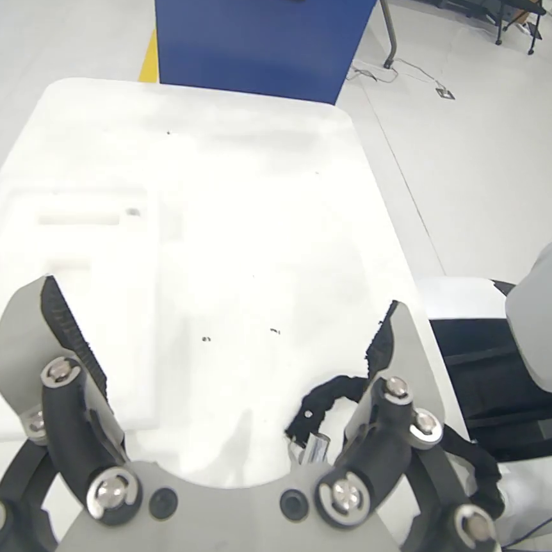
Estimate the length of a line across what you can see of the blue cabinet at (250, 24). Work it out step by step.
Real size ≈ 40.8 cm
Edges: (156, 24), (367, 24)
Size in the image = 367 − 156 = 211 px
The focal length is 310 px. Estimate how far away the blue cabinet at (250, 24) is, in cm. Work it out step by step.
Distance = focal length × real size ÷ size in the image = 310 × 40.8 ÷ 211 = 59.9 cm
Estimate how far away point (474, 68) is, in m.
2.447
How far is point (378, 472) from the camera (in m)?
0.066
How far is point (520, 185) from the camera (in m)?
1.702
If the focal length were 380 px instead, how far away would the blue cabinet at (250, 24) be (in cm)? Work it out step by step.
Distance = focal length × real size ÷ size in the image = 380 × 40.8 ÷ 211 = 73.5 cm
